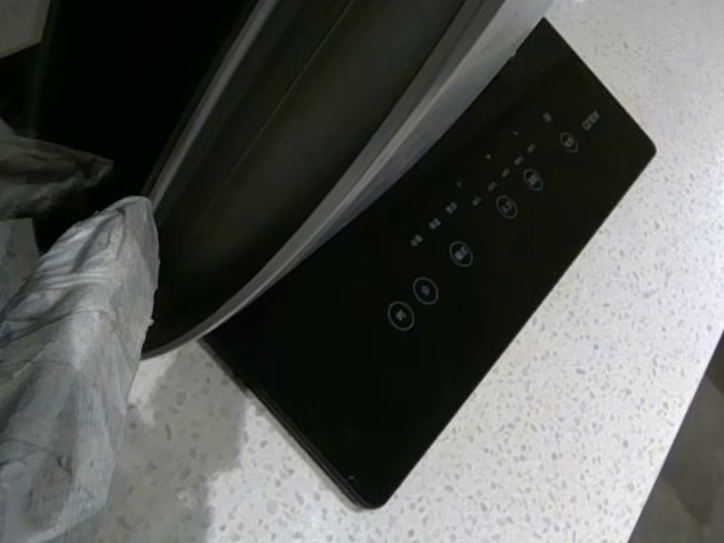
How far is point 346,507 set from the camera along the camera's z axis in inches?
10.64

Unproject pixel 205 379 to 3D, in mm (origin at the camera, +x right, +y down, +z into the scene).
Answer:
(-52, 36, 264)

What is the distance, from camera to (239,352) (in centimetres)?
27.0

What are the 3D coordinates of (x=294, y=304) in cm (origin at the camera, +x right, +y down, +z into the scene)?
(-2.4, 1.2, 29.0)

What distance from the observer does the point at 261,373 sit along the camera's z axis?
27.1cm

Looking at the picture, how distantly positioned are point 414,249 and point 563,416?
98mm

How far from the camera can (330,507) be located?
268 millimetres

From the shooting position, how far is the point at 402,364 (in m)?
0.30

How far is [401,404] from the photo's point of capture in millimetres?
295

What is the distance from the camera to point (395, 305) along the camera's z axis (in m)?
0.31

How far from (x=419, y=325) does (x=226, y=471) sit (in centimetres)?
10.0

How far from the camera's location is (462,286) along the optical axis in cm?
33.6

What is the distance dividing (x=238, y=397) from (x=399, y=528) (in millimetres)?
73

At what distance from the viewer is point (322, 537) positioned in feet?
0.86

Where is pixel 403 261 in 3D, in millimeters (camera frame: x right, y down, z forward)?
(18, -4, 326)

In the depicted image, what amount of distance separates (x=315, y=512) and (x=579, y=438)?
135 mm

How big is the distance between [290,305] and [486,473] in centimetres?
10.2
